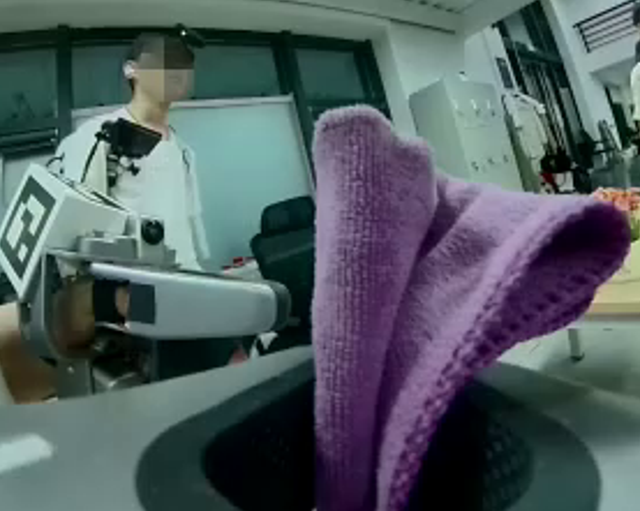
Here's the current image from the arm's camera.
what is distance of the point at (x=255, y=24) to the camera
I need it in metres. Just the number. 2.535
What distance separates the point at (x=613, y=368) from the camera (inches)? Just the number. 50.7
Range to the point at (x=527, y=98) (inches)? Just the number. 139.8
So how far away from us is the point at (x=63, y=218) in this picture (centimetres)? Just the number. 18.0
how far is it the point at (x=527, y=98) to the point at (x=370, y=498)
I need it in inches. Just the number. 187.1
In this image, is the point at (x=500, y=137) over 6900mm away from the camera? No
